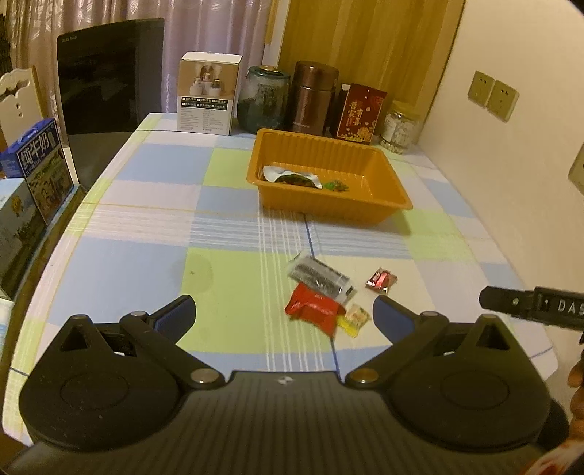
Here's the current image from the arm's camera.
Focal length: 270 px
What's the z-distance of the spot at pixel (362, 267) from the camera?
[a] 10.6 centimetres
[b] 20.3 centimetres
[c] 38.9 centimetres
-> c
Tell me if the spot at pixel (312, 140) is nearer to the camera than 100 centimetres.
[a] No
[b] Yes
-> b
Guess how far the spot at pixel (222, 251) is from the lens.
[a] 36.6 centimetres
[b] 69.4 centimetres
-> a
